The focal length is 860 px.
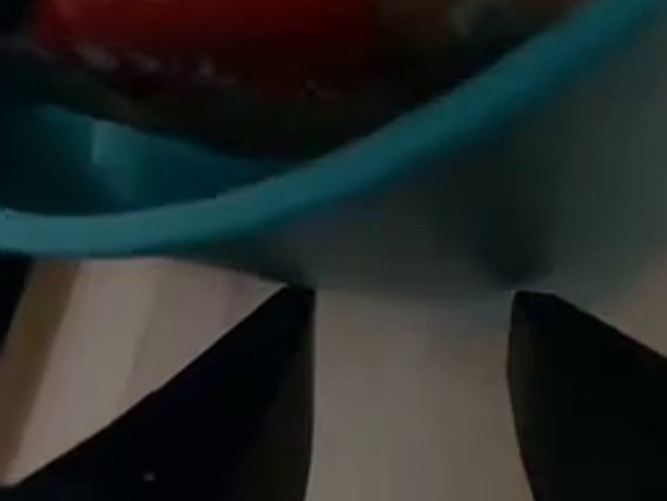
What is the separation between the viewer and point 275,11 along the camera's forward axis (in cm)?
8.7

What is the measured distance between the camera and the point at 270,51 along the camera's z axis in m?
0.089

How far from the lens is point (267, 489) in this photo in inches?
2.90

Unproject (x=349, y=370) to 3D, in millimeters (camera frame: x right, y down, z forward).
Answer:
(3, 24, 177)

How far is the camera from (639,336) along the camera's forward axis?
6.01 inches

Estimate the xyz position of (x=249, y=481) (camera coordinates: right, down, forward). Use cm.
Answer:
(-0.6, 1.7, 6.5)

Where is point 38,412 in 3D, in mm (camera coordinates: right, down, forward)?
(-71, 39, 211)

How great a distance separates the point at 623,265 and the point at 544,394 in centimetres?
7.0

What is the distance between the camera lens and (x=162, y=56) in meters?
0.092

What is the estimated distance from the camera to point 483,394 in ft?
0.534

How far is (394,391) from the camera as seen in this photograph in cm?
17.1

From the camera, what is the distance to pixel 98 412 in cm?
20.3

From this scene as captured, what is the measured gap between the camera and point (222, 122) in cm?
10.7
